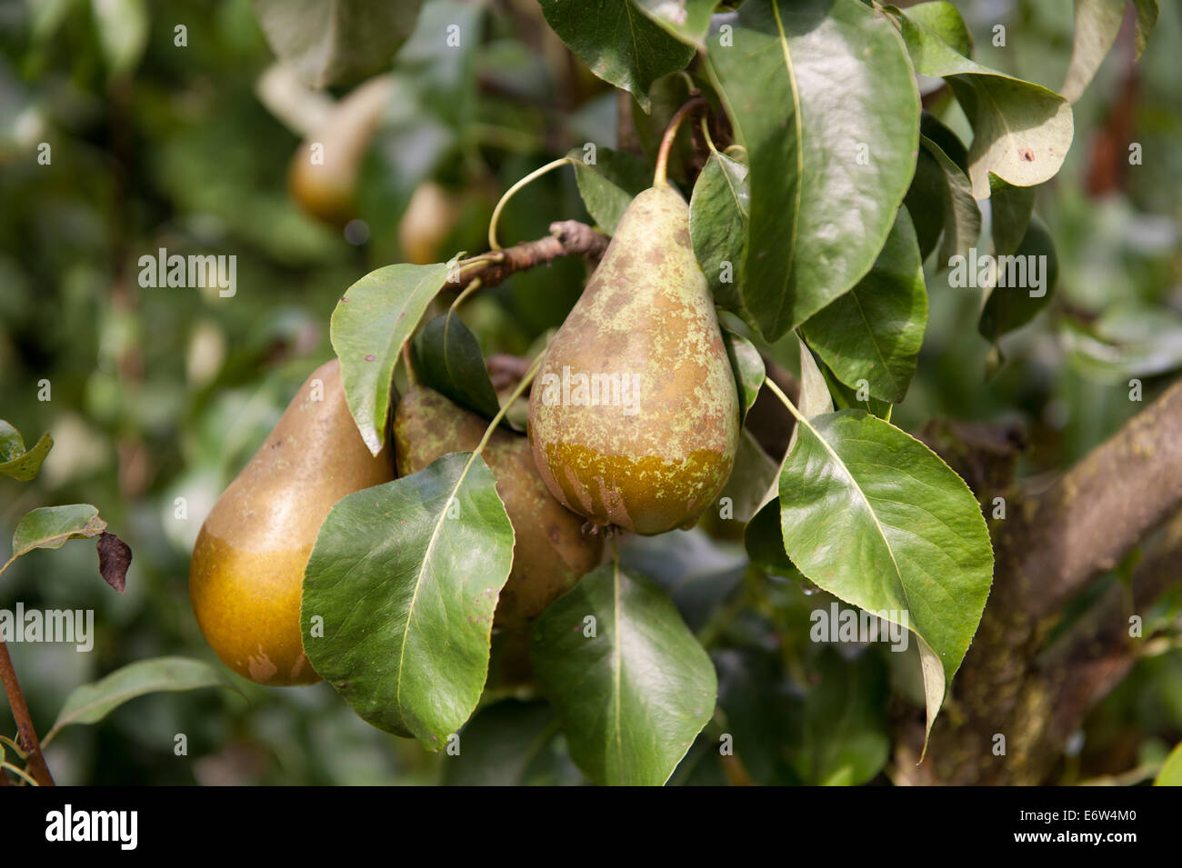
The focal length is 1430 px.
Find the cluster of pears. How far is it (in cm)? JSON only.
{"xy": [535, 474], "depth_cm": 44.8}
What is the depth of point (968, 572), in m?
0.407
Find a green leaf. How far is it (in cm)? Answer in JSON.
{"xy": [889, 535], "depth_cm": 41.2}
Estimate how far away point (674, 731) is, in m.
0.436
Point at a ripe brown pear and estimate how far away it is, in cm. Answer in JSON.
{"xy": [638, 382], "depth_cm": 40.0}
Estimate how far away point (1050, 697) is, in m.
0.565
